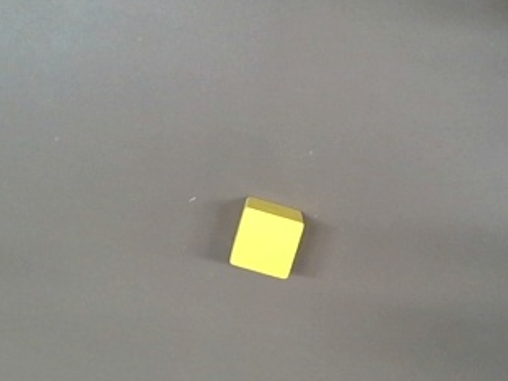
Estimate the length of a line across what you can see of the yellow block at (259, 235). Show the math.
True size ≈ 4.9 cm
Edges: (239, 230), (297, 246)
Size in the image = √((297 - 239)² + (246 - 230)²) = 60 px
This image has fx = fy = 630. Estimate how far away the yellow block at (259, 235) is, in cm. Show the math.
Distance from the camera = focal length · true size / size in the image = 630 · 4.9 / 60 = 51.5 cm
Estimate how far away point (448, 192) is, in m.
0.55
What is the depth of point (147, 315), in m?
0.58
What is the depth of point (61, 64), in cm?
54.2
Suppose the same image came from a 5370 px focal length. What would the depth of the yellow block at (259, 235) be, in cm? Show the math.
Distance from the camera = focal length · true size / size in the image = 5370 · 4.9 / 60 = 438.6 cm
